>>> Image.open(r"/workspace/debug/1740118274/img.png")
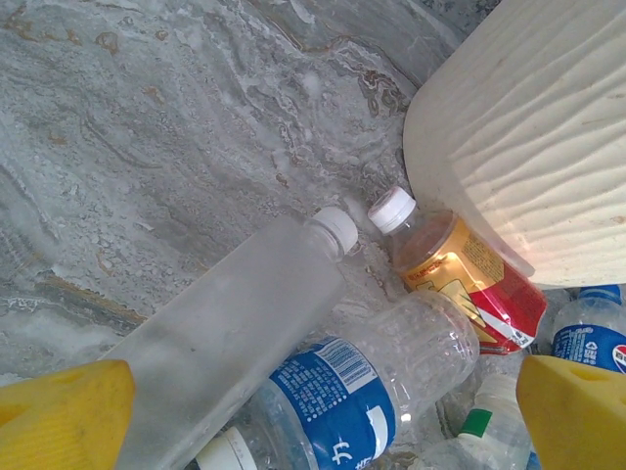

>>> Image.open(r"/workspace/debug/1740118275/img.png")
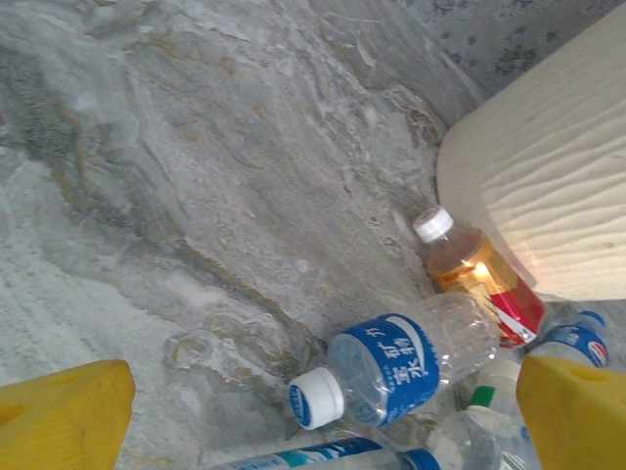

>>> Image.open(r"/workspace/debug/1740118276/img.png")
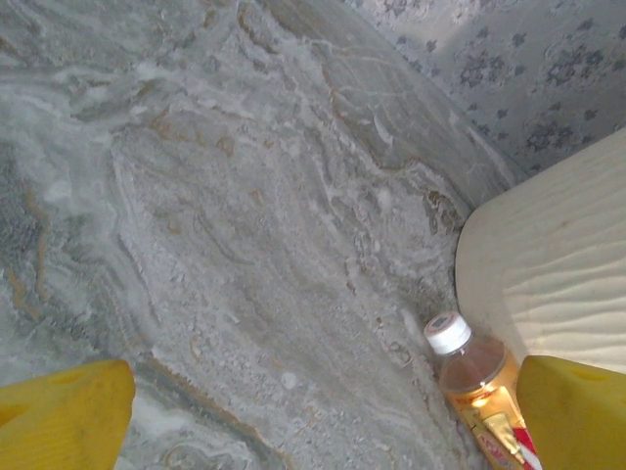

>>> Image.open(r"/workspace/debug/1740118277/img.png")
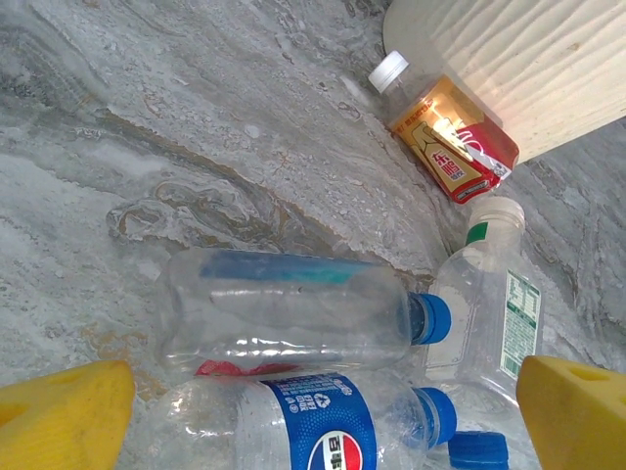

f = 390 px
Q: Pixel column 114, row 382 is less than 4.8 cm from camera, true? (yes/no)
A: no
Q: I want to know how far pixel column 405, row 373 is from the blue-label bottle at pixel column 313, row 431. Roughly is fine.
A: 12 cm
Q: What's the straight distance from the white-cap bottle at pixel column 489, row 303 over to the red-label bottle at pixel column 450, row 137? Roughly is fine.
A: 13 cm
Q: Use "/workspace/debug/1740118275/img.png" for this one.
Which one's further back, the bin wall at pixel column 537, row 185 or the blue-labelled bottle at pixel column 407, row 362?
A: the bin wall
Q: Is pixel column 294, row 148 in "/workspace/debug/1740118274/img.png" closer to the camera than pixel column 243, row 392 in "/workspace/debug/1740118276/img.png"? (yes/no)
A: no
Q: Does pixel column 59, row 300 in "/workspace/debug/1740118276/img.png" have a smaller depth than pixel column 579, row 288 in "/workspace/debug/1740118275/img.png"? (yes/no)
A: yes
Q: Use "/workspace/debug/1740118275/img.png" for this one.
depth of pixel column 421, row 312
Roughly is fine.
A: 27 cm
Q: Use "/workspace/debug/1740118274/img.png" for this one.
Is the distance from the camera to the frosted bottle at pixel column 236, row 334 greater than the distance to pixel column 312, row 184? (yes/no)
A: no
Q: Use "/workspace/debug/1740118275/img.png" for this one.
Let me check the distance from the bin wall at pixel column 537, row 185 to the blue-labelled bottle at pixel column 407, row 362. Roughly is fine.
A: 17 cm
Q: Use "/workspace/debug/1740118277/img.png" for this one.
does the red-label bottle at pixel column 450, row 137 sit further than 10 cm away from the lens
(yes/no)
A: yes
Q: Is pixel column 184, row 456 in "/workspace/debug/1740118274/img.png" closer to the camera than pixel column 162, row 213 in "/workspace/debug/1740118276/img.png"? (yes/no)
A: yes
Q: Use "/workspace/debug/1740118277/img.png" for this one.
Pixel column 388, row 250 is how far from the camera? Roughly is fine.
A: 28 cm
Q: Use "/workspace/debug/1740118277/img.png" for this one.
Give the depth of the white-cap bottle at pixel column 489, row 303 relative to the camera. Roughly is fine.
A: 23 cm
